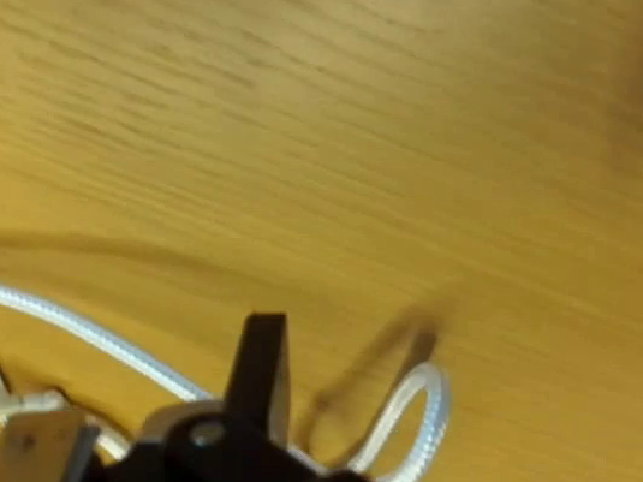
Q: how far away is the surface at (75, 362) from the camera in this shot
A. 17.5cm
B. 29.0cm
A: B
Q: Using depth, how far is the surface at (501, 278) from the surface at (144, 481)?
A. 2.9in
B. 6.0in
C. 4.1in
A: B
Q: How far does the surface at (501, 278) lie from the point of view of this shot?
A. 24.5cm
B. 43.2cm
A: A
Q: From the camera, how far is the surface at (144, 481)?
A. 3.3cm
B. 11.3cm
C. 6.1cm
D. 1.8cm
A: B
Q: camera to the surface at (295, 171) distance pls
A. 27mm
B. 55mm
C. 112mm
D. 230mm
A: D
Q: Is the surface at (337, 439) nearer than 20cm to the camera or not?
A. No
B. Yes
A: A
